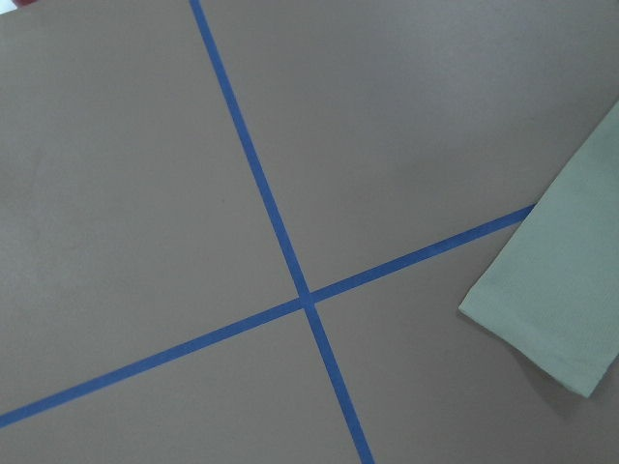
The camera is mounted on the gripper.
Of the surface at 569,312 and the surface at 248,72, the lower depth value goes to the surface at 569,312.
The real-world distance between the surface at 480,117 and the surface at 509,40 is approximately nine centimetres.
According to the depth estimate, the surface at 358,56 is forty-four centimetres from the camera.
